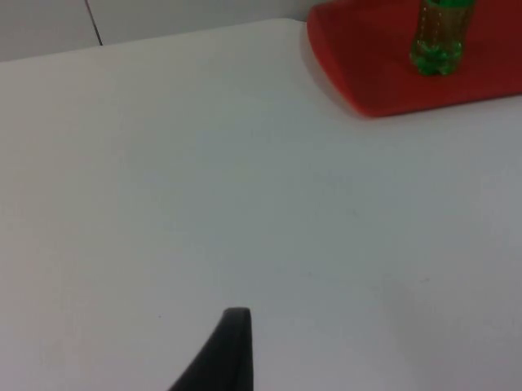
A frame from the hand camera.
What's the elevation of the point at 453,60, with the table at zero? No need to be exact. roughly 3 centimeters
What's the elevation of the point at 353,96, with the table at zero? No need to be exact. roughly 2 centimeters
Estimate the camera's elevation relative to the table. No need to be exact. roughly 40 centimeters
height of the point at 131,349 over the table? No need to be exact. roughly 0 centimeters
